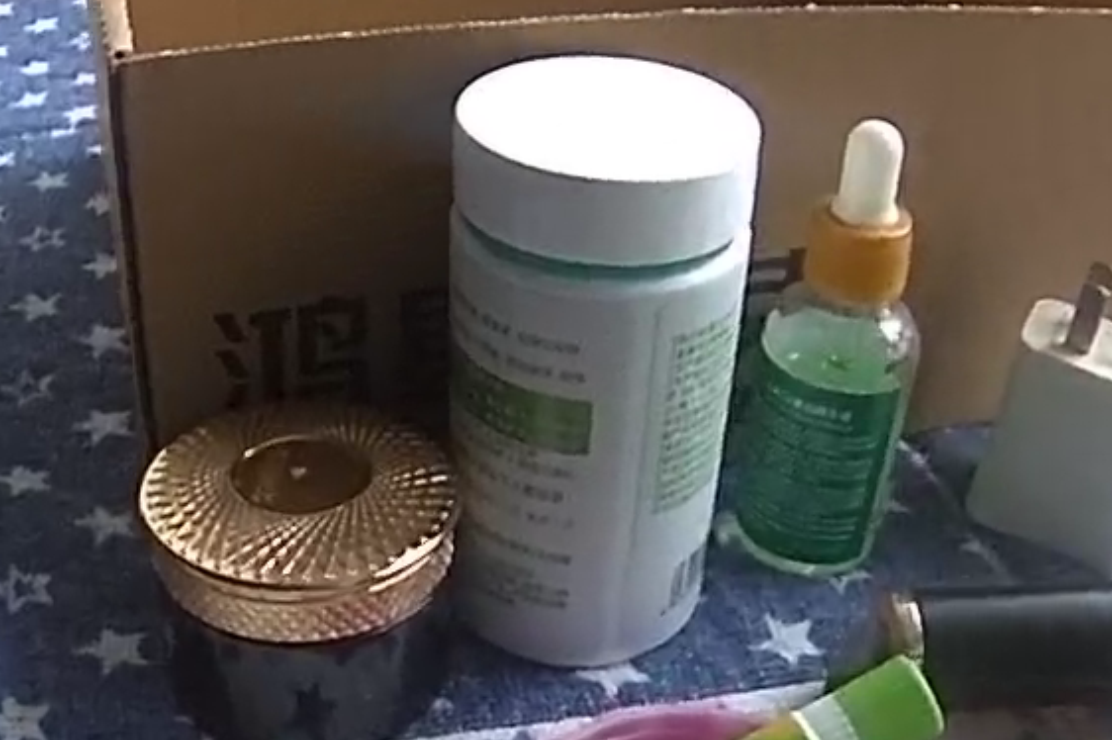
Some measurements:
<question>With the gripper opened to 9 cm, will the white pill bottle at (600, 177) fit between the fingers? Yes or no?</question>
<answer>yes</answer>
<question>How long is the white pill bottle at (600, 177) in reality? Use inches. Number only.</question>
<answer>4.4</answer>
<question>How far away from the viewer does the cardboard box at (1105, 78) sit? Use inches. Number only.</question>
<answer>11.2</answer>
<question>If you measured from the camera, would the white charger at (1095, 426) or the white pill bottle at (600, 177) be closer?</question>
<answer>white pill bottle</answer>
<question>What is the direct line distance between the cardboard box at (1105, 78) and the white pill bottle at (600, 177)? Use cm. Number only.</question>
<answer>14.5</answer>
